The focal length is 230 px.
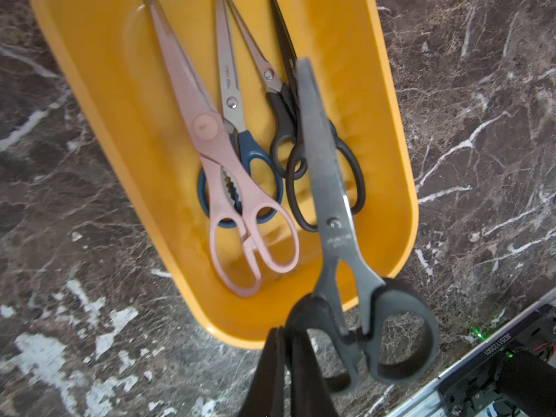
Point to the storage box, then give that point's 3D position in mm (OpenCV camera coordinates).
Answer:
[106, 90], at (-94, -61, 133)

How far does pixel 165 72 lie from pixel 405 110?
0.686 feet

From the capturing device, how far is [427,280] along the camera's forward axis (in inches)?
10.19

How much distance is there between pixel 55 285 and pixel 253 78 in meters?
0.213

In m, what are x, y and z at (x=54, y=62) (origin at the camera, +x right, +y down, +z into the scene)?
(-0.150, -0.093, 0.163)

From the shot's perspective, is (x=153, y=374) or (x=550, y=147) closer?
(x=153, y=374)

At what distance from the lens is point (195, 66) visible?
0.576ft

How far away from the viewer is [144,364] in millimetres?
210

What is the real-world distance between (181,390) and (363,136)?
26.5 centimetres

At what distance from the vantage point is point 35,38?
160 mm

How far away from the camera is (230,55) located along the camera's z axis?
17.5 cm

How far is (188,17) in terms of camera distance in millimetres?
169

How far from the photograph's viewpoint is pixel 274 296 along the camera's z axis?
193mm

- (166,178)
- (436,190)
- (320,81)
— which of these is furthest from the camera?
(436,190)

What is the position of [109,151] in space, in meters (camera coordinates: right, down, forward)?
(-0.084, -0.027, 0.120)

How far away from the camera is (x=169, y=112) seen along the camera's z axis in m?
0.177

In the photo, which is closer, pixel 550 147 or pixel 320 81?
pixel 320 81

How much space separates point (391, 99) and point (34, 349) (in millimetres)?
313
